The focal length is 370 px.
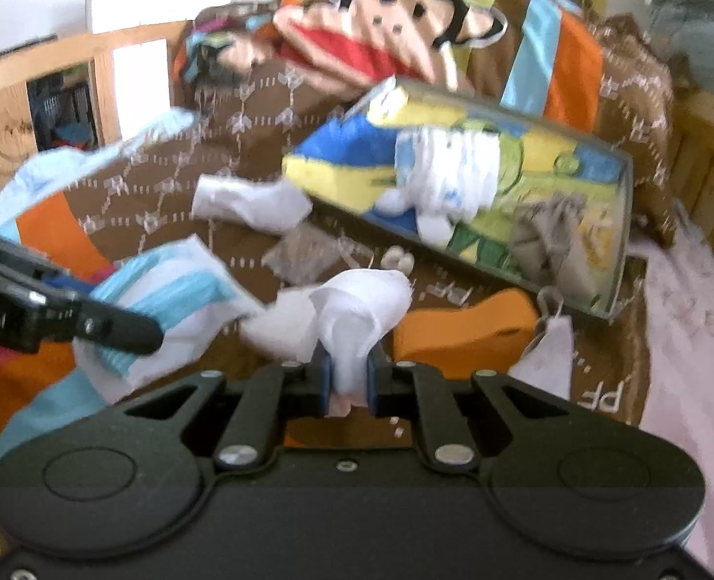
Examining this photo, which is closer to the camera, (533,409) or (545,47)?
(533,409)

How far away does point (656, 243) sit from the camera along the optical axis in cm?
45.3

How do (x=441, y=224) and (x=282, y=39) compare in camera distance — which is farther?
(x=282, y=39)

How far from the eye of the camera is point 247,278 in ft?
1.11

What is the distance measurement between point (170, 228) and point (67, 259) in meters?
0.13

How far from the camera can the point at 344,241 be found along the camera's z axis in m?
0.38

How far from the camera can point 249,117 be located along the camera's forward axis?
56.7 cm

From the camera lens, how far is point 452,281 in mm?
356

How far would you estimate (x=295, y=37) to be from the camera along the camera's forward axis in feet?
1.80

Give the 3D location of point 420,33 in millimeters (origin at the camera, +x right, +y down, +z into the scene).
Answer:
(113, -439, 519)

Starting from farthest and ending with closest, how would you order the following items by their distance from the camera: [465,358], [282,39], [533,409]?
[282,39], [465,358], [533,409]

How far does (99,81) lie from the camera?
21.68 inches

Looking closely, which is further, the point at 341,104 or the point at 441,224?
the point at 341,104

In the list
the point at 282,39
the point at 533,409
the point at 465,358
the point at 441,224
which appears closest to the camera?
the point at 533,409

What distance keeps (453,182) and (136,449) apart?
409 mm

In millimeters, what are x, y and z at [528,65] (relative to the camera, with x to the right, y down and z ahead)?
(290, -369, 482)

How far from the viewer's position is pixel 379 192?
451 mm

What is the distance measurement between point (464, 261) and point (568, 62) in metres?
0.44

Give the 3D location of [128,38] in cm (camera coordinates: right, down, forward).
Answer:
(-49.6, -54.0, 54.2)

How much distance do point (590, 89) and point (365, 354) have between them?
606mm

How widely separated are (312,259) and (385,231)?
0.08m

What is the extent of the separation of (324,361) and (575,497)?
8.0 cm

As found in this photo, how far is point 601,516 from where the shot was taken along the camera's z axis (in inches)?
1.49
